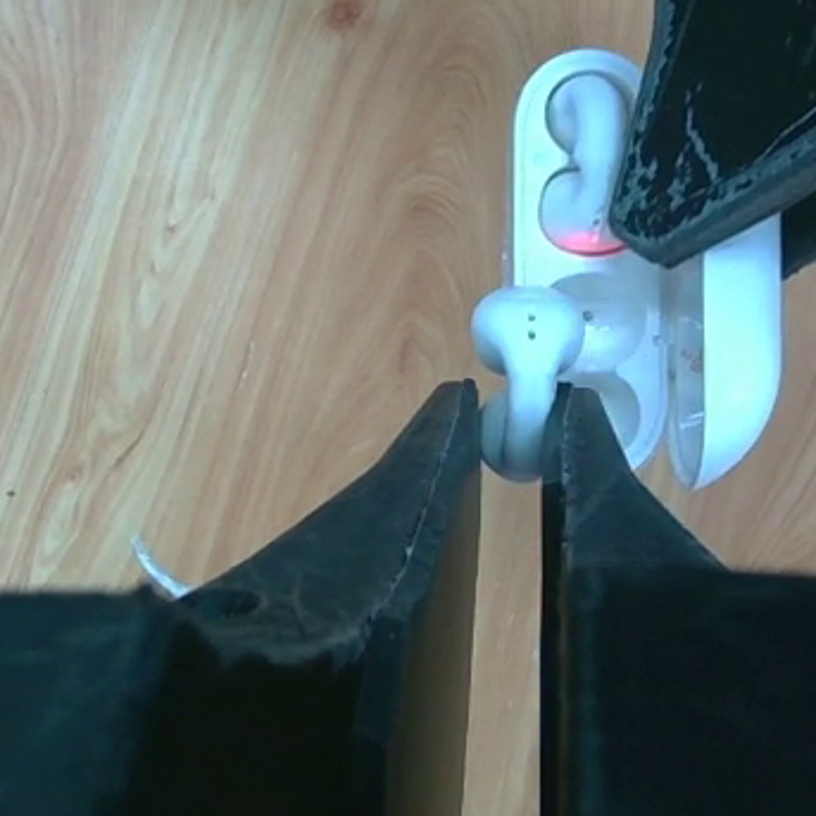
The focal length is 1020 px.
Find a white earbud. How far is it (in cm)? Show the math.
Location: (584, 113)
Edge pixels: (579, 253), (590, 75)
Size in pixels = √((590 - 579)² + (253 - 75)²) = 178 px
Physical size ≈ 2.8 cm
Depth = focal length · physical size / size in pixels = 1020 · 2.8 / 178 = 16.0 cm
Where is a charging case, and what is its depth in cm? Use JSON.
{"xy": [688, 393], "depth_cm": 14.4}
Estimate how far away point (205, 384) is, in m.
0.355
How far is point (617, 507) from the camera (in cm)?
9.7
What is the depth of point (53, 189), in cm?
34.2
